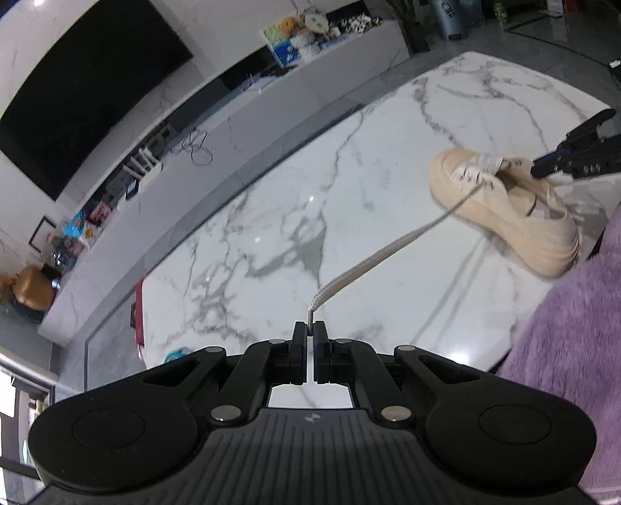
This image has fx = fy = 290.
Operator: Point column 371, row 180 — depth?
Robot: It's roughly 50 cm from the lens.
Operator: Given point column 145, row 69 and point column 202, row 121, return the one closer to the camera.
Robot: Point column 145, row 69, it seems.
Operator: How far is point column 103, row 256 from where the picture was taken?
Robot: Depth: 151 cm.
